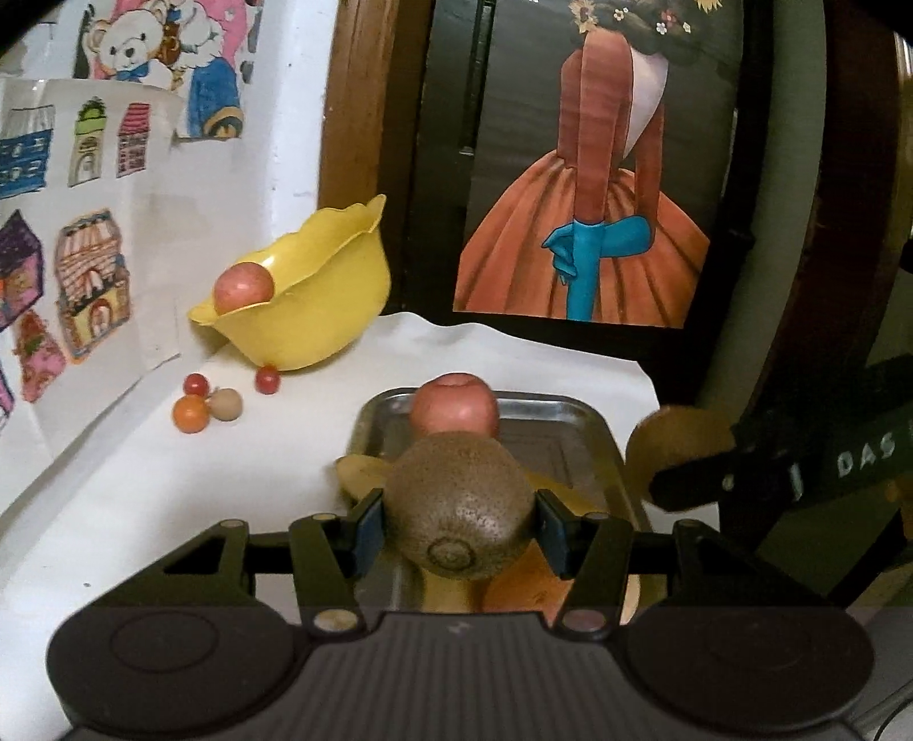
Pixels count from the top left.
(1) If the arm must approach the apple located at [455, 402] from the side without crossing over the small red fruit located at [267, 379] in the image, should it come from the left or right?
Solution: right
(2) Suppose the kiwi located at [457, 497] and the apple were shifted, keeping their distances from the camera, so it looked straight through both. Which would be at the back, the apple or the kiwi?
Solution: the apple
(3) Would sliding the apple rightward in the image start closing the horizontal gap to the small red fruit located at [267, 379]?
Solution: no
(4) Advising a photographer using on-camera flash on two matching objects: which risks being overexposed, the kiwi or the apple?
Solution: the kiwi
